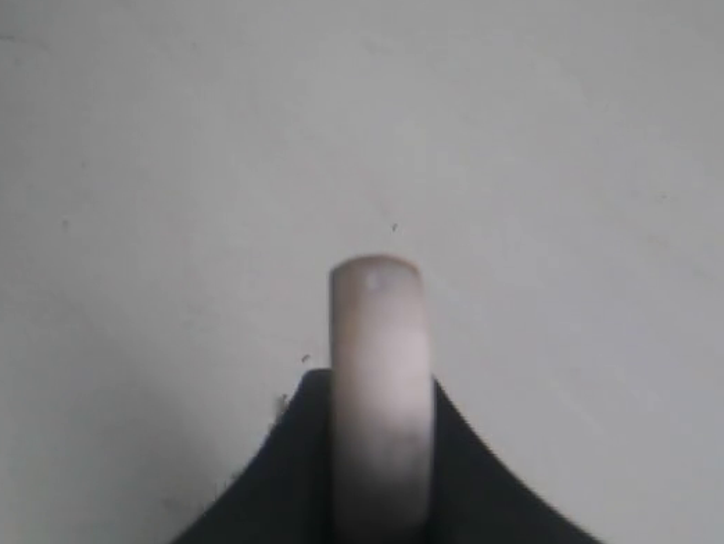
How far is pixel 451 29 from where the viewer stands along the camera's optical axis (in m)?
0.349

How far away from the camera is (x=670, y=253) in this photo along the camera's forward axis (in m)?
0.312

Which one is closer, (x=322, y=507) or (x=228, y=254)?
(x=322, y=507)

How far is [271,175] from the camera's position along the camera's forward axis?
0.336 metres

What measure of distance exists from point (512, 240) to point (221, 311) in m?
0.139

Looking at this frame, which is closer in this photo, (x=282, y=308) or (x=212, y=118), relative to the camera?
(x=282, y=308)

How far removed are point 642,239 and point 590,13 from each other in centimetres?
12.2

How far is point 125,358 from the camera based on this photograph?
31.6 cm

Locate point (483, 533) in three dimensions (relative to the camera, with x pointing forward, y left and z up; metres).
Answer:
(0.072, -0.012, -0.027)

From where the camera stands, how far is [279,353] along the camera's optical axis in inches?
12.28

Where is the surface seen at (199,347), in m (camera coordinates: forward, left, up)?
(0.315, 0.074, -0.034)

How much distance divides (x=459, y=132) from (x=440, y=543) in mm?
278

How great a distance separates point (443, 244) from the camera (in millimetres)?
320

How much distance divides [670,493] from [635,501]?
0.014 meters

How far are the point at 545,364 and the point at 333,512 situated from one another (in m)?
0.231

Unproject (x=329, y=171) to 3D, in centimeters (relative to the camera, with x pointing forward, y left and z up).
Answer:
(33.4, 1.6, 5.0)

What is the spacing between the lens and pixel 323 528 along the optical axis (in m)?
0.087

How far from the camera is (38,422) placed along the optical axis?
31.2 cm

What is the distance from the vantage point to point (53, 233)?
33.5 cm

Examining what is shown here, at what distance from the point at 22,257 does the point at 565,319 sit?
258 millimetres

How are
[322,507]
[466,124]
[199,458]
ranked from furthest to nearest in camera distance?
[466,124] > [199,458] > [322,507]

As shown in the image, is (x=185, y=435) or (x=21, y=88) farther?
(x=21, y=88)

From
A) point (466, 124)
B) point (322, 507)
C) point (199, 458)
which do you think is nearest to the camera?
point (322, 507)
